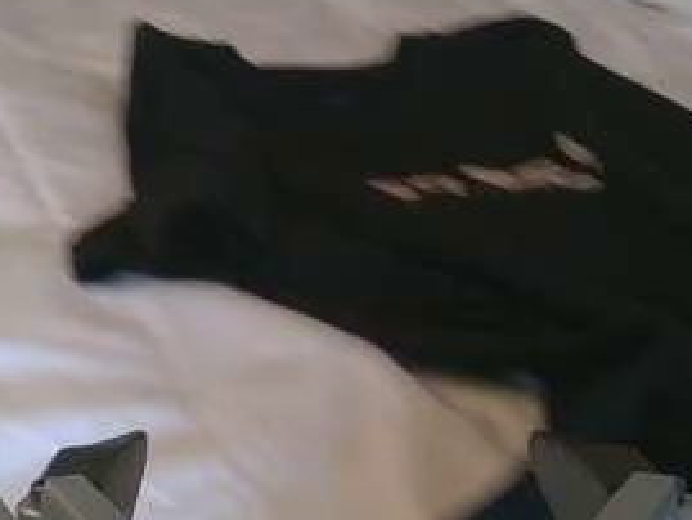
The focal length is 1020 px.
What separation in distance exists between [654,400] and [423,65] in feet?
1.47

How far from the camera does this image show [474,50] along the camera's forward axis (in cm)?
79.6

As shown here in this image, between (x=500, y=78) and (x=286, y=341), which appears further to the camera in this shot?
(x=500, y=78)

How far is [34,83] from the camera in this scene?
0.67m

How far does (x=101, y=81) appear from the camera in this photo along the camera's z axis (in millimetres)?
709

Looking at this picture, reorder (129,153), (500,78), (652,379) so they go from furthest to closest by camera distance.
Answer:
(500,78)
(129,153)
(652,379)

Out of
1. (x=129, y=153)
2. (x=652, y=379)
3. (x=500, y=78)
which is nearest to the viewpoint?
(x=652, y=379)

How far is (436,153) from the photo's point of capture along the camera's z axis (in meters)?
0.66

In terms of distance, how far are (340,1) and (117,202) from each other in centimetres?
54.0

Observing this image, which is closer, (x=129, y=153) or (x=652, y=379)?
(x=652, y=379)

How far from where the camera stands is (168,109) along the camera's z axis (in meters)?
0.57

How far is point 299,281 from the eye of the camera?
445 millimetres

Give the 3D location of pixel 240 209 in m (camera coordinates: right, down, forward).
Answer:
(-0.046, -0.022, 0.435)

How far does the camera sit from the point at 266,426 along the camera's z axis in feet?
1.19

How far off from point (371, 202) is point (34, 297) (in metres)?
0.18

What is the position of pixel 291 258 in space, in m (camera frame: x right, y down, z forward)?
(-0.025, -0.001, 0.462)

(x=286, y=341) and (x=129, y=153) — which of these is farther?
(x=129, y=153)

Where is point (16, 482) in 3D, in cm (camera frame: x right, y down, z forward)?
(-11.0, 7.5, 33.5)

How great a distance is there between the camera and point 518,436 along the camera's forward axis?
0.38m

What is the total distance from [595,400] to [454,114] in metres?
0.36

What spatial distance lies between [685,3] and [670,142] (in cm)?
55.8

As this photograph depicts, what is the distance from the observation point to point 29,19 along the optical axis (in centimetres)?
84.0

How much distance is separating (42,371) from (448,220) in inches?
9.39
